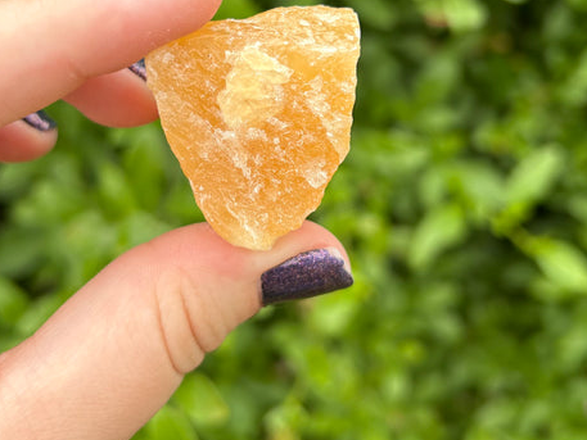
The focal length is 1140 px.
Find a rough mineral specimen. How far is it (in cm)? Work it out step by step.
Pixel: (260, 116)
Edge pixels: (229, 241), (285, 8)
Size in pixels = √((285 − 229)² + (241 − 8)²) = 240 px
Real size ≈ 4.1 cm
Depth = focal length × real size / size in pixels = 1140 × 4.1 / 240 = 19.5 cm
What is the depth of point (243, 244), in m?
0.193
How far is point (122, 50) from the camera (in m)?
0.192
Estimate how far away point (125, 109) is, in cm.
23.6
